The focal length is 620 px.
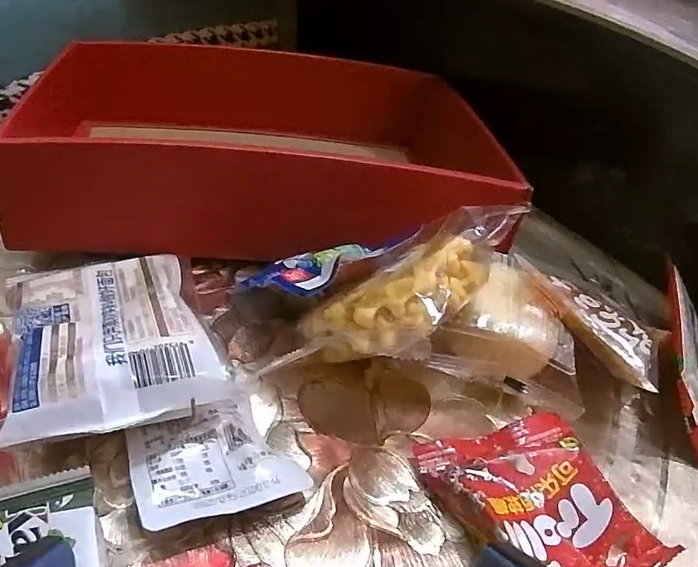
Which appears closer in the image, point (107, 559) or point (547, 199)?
point (107, 559)

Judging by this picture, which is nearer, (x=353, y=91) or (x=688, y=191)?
(x=688, y=191)

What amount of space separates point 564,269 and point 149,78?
0.325 meters

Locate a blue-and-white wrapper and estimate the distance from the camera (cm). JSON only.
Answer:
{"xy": [104, 348], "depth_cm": 23.5}

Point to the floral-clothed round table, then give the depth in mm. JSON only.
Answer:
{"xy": [377, 489], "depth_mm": 248}

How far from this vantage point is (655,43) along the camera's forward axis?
0.319 metres

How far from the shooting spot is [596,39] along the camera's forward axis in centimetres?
34.9

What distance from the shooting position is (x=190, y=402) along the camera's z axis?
222 millimetres

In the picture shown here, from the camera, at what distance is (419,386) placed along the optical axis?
29.1 cm

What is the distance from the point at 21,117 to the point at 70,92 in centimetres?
10.5

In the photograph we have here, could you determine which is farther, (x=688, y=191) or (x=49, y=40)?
(x=49, y=40)

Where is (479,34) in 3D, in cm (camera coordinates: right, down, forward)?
(9.7, -18.3, 41.7)

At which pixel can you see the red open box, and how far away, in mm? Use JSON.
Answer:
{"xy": [253, 191], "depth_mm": 307}

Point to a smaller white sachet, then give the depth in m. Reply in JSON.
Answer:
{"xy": [212, 473], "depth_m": 0.227}

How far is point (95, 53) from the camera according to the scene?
412 millimetres

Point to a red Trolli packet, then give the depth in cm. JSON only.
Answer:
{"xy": [543, 514], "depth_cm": 22.4}

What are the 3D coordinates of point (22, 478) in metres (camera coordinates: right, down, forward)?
(-0.139, 0.080, 0.228)

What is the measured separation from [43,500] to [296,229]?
0.185 m

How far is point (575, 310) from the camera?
281 millimetres

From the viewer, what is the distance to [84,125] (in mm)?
436

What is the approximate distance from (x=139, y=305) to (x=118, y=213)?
0.216ft

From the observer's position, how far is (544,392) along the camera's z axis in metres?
0.280
